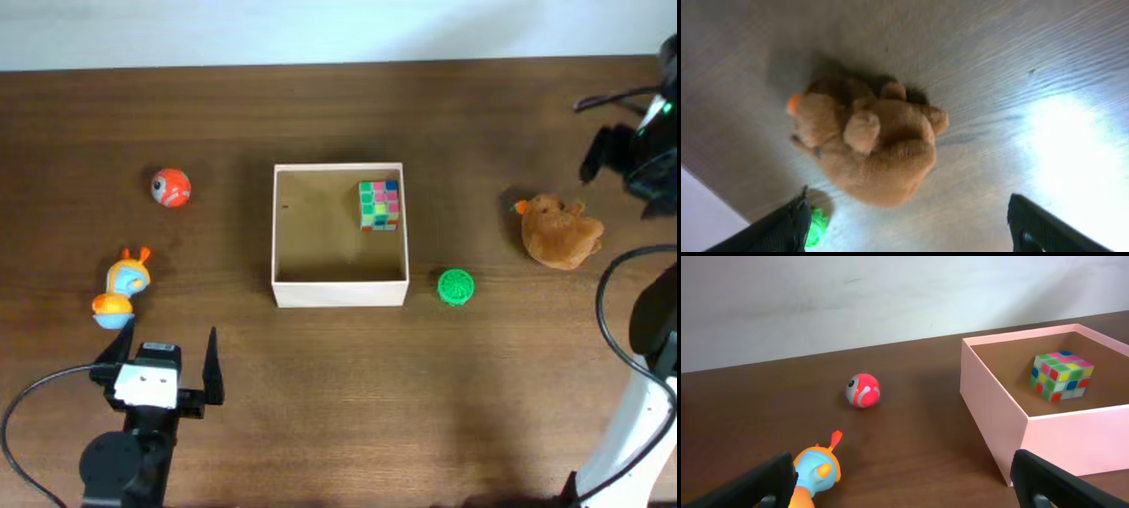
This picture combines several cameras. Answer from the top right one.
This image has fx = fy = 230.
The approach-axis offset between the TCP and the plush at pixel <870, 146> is 59 mm.
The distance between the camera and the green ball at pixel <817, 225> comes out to 267 mm.
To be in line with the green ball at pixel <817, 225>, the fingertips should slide 101 mm left.
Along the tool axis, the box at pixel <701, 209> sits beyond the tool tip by 146 mm.
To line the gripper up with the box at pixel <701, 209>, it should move 261 mm left and 149 mm down.
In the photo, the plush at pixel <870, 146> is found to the left of the gripper.
